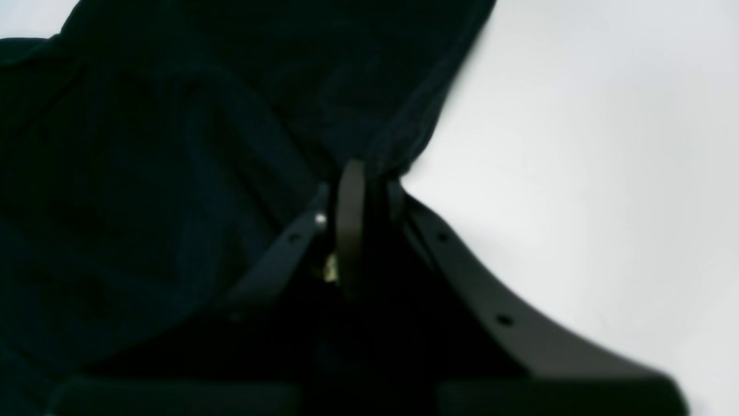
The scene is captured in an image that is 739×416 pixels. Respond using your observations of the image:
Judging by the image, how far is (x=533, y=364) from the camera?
4.6cm

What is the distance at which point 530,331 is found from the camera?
0.175 feet

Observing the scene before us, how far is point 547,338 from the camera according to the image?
52 millimetres

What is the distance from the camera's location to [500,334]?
5.3 centimetres

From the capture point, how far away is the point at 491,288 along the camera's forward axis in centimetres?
6.5

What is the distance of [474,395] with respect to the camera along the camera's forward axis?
0.112ft

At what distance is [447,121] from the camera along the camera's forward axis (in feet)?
0.510

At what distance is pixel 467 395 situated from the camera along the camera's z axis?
0.034 m
